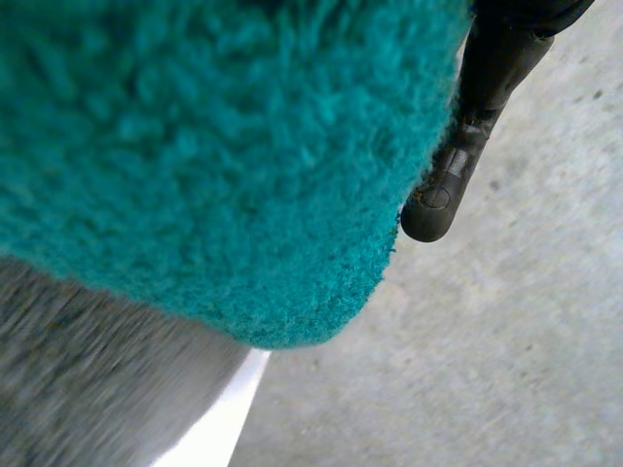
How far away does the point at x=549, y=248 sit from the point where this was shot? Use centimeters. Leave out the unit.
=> 47.2
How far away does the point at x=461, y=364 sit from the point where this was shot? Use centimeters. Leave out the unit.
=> 52.6
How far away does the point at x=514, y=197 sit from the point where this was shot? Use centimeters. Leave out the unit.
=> 46.2
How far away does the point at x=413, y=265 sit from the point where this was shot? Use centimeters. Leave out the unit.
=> 49.9
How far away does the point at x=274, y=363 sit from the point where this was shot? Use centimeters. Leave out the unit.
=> 56.4
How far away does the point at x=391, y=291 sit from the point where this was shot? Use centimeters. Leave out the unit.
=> 51.1
